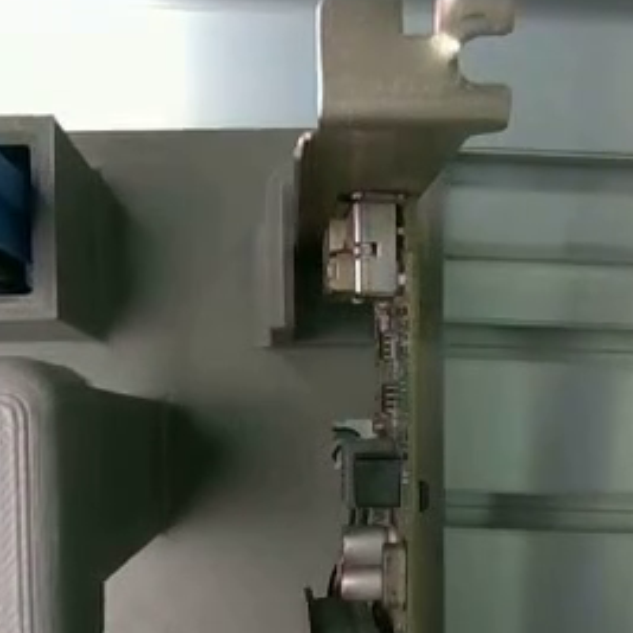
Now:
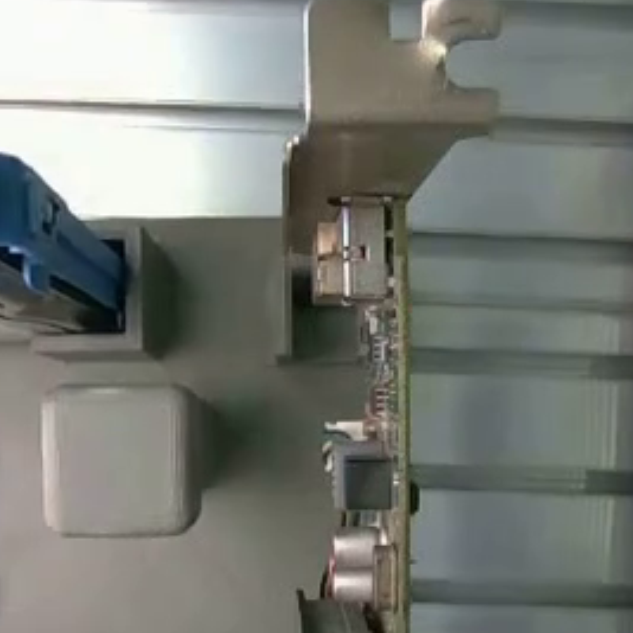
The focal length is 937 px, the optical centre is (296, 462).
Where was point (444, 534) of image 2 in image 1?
[509, 591]
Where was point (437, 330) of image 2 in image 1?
[505, 298]
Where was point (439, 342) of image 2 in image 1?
[506, 316]
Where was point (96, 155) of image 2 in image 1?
[6, 40]
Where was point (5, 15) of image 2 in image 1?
out of view
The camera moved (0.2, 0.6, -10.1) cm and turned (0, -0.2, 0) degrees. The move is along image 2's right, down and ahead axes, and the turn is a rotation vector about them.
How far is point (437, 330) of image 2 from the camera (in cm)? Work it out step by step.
Same point in image 1: (505, 298)
Lens distortion: small
Without the rotation = (505, 298) rotated by (0, 0.2, 0) degrees = (508, 298)
Disparity in x = 508 - 437 = 71 px
Pixels from centre = 508 - 296 = 212 px
Depth = (focal length · move right - pixels from centre · move ahead) / disparity = (937 · 0.2 - 212 · (-10.1)) / 71 = (187.4 - (-2141.2)) / 71 = 2328.6 / 71 = 32.8 cm
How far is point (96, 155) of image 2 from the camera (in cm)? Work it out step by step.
Same point in image 1: (6, 40)
Lens distortion: small
Without the rotation = (6, 40) rotated by (0, 0.2, 0) degrees = (10, 40)
Disparity in y = 40 - 155 = -115 px
Pixels from centre = 40 - 462 = -422 px
Depth = (focal length · move down - pixels from centre · move ahead) / disparity = (937 · 0.6 - (-422) · (-10.1)) / (-115) = (562.2 - 4262.2) / (-115) = -3700 / (-115) = 32.2 cm
